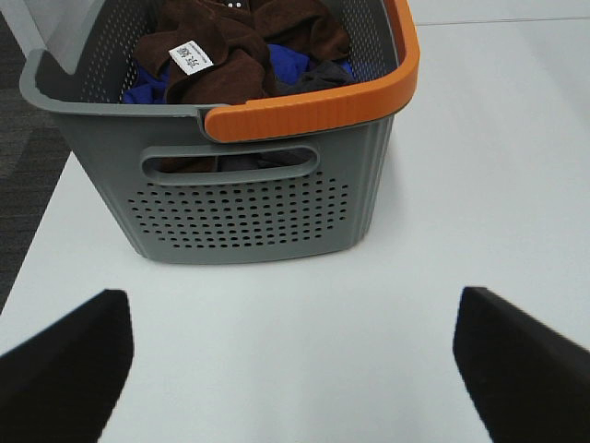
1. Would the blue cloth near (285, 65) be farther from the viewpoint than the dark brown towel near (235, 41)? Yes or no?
yes
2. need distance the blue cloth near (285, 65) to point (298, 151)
I get 21cm.
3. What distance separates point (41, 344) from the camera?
That's 9cm.
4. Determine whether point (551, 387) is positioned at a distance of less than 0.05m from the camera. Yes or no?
no
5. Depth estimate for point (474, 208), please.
That's 46cm.
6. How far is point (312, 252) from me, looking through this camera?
Approximately 42cm.
